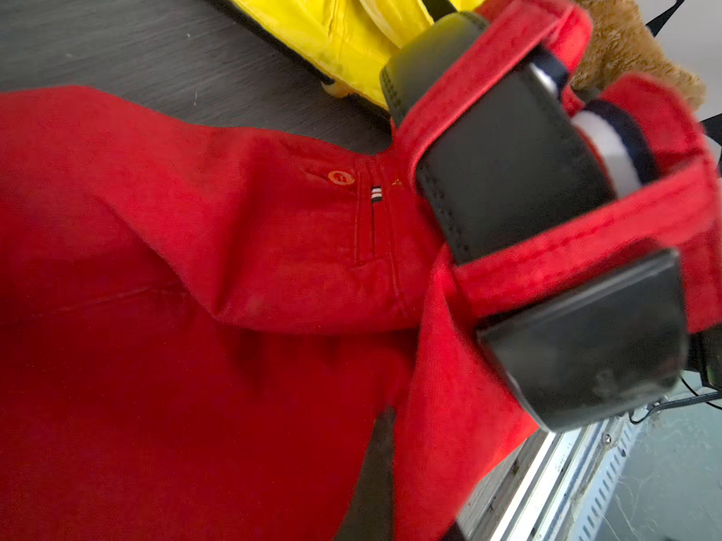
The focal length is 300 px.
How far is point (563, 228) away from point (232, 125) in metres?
0.226

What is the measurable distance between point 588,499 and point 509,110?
43.5cm

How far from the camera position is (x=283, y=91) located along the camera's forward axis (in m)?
0.235

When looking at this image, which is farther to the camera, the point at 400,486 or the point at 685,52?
the point at 685,52

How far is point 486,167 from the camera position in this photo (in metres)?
0.066

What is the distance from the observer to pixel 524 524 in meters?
0.287

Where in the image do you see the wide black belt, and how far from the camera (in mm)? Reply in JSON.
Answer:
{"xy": [509, 172], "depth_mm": 63}

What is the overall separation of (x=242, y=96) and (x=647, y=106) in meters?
0.236

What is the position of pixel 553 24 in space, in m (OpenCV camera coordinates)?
(0.041, -0.049, 0.059)

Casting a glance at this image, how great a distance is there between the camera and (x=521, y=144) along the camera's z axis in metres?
0.062

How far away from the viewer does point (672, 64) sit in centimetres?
28.8

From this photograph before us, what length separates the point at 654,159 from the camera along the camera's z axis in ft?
0.180

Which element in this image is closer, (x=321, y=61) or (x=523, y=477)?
(x=321, y=61)

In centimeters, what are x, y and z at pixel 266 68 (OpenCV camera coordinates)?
(-7.0, -14.2, 23.1)

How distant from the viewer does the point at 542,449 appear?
0.999 ft

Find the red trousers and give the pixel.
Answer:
(186, 327)

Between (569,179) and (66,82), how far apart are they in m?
0.263

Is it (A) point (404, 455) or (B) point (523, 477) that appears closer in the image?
(A) point (404, 455)

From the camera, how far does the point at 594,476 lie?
326 millimetres
